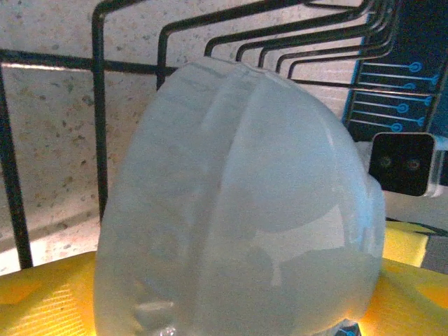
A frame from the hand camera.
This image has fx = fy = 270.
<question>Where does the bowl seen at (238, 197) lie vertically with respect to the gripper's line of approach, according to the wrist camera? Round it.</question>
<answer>Around 0.04 m up, I think.</answer>
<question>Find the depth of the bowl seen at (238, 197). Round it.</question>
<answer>That's 0.06 m.</answer>
